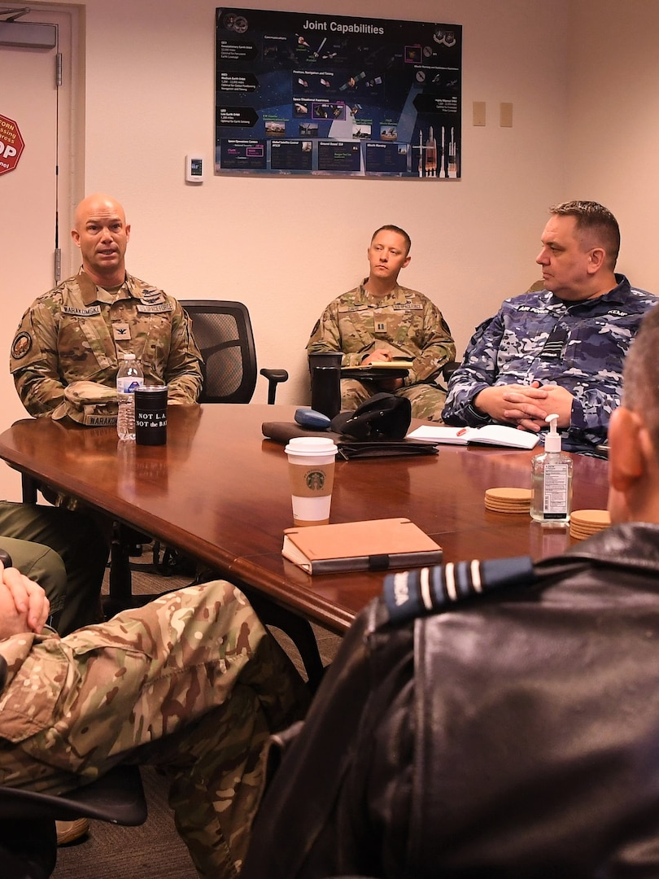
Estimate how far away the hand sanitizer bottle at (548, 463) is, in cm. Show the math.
Opposite edges: (554, 414), (550, 523)
True size ≈ 20.7 cm
Apparent size = √((554 − 550)² + (523 − 414)²) = 109 px
Focal length ≈ 1210 px
Depth = focal length × true size ÷ apparent size = 1210 × 20.7 ÷ 109 = 229.8 cm
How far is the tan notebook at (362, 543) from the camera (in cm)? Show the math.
Opposite edges: (283, 555), (434, 541)
True size ≈ 25.0 cm
Apparent size = √((434 − 283)² + (555 − 541)²) = 152 px
Depth = focal length × true size ÷ apparent size = 1210 × 25.0 ÷ 152 = 199.0 cm
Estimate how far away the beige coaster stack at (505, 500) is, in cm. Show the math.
Opposite edges: (484, 499), (531, 501)
True size ≈ 9.3 cm
Apparent size = √((531 − 484)² + (501 − 499)²) = 47 px
Depth = focal length × true size ÷ apparent size = 1210 × 9.3 ÷ 47 = 239.4 cm
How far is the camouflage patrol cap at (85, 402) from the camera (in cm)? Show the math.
Opposite edges: (53, 413), (117, 413)
True size ≈ 19.5 cm
Apparent size = 117 − 53 = 64 px
Depth = focal length × true size ÷ apparent size = 1210 × 19.5 ÷ 64 = 368.7 cm
